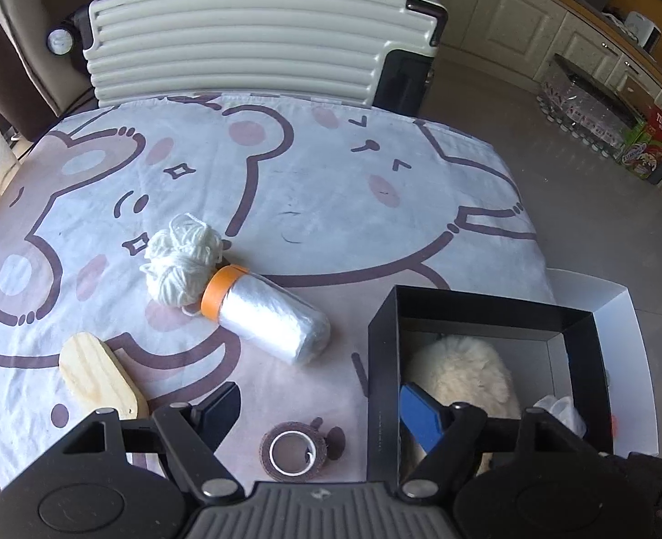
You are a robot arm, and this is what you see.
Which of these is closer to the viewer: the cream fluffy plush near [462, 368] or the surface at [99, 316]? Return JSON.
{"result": "cream fluffy plush near [462, 368]"}
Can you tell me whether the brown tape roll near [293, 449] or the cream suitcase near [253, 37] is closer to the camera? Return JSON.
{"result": "brown tape roll"}
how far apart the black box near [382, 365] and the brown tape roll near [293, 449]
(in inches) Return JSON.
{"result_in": 3.2}
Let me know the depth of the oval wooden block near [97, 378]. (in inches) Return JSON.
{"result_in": 7.6}
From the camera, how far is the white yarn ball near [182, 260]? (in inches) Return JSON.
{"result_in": 9.2}
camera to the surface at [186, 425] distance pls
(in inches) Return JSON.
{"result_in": 3.1}
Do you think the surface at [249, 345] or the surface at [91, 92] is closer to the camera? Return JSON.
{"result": "surface at [249, 345]"}
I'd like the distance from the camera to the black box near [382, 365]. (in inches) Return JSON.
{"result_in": 8.4}
